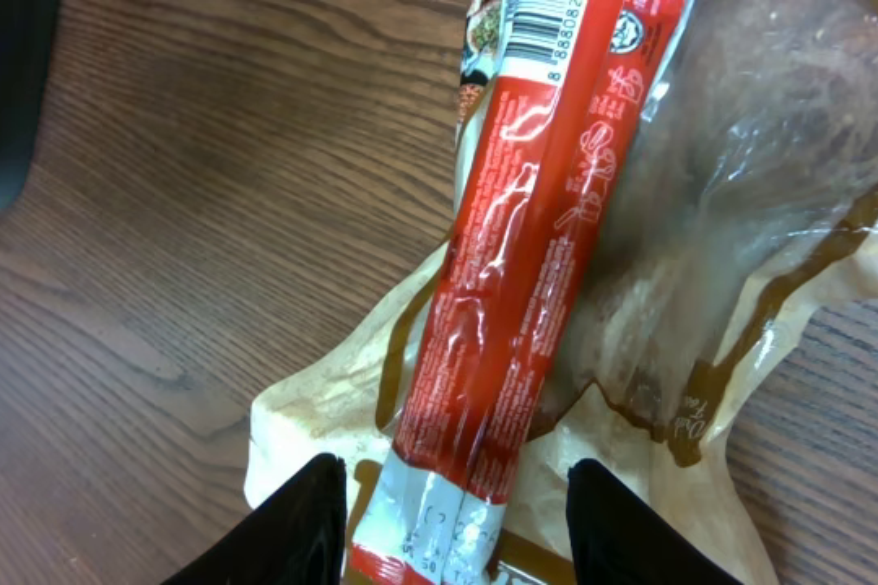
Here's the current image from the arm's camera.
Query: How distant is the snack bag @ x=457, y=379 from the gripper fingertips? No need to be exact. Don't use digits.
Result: one inch
